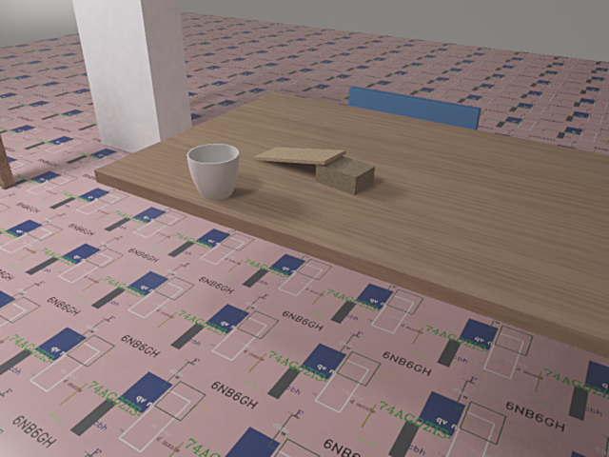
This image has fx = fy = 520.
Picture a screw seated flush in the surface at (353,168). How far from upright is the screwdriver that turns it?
0°
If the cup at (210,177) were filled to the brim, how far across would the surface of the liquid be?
3in
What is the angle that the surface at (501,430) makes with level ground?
0°
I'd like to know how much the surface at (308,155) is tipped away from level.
13°
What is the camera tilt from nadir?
59°
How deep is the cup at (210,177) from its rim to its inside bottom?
3in
